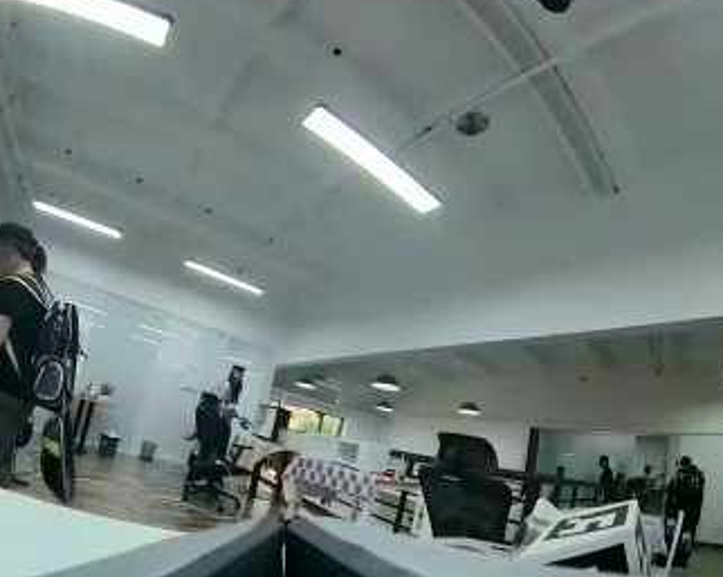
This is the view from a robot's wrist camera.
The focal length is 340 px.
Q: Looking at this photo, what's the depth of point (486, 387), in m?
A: Roughly 5.548 m.
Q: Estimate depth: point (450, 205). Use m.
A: 3.989 m from the camera.
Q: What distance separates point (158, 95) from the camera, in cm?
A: It's roughly 293.0 cm from the lens.
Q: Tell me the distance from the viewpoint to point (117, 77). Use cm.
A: The camera is 266.3 cm from point (117, 77).
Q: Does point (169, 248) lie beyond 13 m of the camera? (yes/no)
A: no
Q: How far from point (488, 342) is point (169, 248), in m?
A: Around 4.998 m.
